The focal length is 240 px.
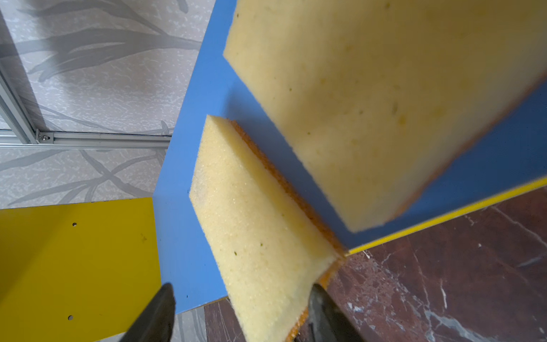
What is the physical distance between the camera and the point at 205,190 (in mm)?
164

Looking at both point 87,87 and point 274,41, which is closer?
point 274,41

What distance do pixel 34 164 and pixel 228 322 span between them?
589 mm

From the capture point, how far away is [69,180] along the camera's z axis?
55.5 centimetres

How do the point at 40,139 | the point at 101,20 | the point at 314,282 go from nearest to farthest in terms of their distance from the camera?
the point at 314,282
the point at 101,20
the point at 40,139

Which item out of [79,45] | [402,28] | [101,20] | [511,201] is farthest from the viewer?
[79,45]

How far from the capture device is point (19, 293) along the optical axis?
290mm

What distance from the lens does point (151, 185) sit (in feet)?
2.208

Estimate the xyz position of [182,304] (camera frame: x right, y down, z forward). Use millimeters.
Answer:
(-117, 158, 298)

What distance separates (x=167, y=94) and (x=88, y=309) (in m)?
0.398

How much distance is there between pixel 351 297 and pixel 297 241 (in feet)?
0.715

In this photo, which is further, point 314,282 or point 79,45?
point 79,45

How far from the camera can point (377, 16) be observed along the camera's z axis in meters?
0.068

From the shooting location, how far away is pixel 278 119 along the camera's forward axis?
10.1 centimetres

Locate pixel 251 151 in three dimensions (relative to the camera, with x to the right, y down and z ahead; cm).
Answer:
(-1.4, -1.1, 14.2)

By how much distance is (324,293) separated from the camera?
9.1 cm

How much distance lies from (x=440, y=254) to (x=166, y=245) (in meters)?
0.332

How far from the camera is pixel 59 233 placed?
341mm

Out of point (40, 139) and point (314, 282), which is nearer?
point (314, 282)

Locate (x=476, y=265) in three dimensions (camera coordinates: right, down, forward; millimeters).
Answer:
(140, 61, 197)

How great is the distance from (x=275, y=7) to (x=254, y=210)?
8.6cm

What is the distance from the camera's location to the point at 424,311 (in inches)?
8.82

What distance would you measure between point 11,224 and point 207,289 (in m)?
0.344
